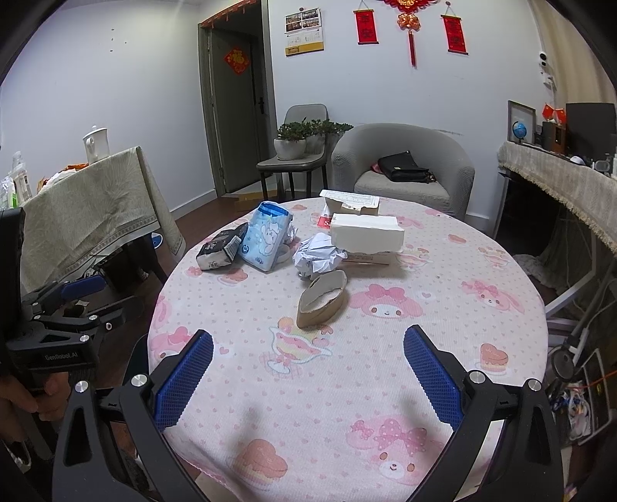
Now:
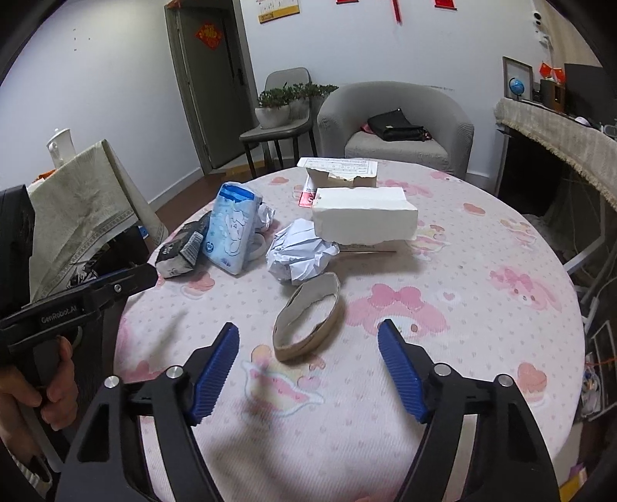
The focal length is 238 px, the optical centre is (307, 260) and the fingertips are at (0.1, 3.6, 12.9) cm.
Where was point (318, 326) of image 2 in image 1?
[330, 301]
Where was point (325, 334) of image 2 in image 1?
[333, 312]
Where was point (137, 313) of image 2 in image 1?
[176, 293]
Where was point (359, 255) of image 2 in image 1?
[361, 264]
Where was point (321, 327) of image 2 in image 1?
[332, 302]
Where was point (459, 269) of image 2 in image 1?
[437, 278]
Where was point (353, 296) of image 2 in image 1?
[355, 290]
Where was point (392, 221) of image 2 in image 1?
[386, 237]
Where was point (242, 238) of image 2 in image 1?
[275, 243]
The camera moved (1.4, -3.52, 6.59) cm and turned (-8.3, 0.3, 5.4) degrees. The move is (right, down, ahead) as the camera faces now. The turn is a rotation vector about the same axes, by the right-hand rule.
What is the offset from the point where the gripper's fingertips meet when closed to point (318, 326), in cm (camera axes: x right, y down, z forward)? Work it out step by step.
Match in image 1: (330, 301)
Lens distortion: small
With the camera's turn undone = (330, 301) rotated by (8.3, -0.3, -5.4) degrees = (331, 264)
Disparity in y = 264 - 326 = -62 px
Pixels from centre = 264 - 260 = 4 px
Depth = (focal length * move down - pixels from centre * move ahead) / disparity = (238 * (-3.52) - 4 * 6.59) / (-62) = (-837.76 - 26.36) / (-62) = -864.12 / (-62) = 13.9 cm
Right of the camera ≈ 0.6 cm
Down from the camera ≈ 4.0 cm
Offset = (right, down, depth) - fingertips = (0.6, 4.0, 13.9) - (0.1, 3.6, 12.9) = (0.5, 0.4, 1.0) cm
Between the fingers? maybe
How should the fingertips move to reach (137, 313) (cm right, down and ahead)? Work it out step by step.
Match in image 1: (176, 293)
Lens distortion: too large to triangulate
Depth ≈ 18.6 cm
Right of the camera ≈ -16.8 cm
Down from the camera ≈ 5.2 cm
Offset = (right, down, depth) - fingertips = (-16.8, 5.2, 18.6) - (0.1, 3.6, 12.9) = (-16.9, 1.6, 5.7) cm
Between the fingers? no
